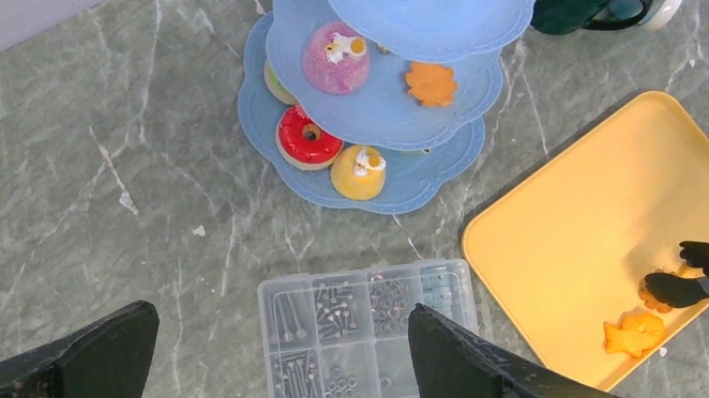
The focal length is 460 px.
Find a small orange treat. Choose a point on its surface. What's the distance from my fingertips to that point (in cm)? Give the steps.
Where the fingertips would meet: at (279, 311), depth: about 14.9 cm
Small orange treat: at (431, 77), depth: about 38.2 cm
Ahead = object depth - fingertip depth = 38.2 - 14.9 = 23.3 cm
Right of the fingertips: about 11.6 cm
Down from the fingertips: about -16.6 cm
Distance = sqrt(ahead^2 + right^2 + down^2) = sqrt(23.3^2 + 11.6^2 + (-16.6)^2) = 30.9 cm
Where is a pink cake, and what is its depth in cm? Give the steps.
Location: (335, 60)
Edge pixels: (311, 38), (362, 83)
Size in pixels = sqrt((362 - 311)^2 + (83 - 38)^2) = 68 px
Real size: about 5.4 cm
Distance = focal length * real size / size in pixels = 460 * 5.4 / 68 = 36.5 cm
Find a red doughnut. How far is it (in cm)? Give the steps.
Location: (311, 147)
Edge pixels: (278, 122), (330, 163)
Size in pixels = sqrt((330 - 278)^2 + (163 - 122)^2) = 66 px
Real size: about 6.6 cm
Distance = focal length * real size / size in pixels = 460 * 6.6 / 66 = 46.0 cm
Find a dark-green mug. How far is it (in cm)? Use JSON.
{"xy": [569, 18], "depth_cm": 48.8}
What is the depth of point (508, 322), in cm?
47.8
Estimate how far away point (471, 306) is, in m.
0.440
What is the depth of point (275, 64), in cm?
37.1
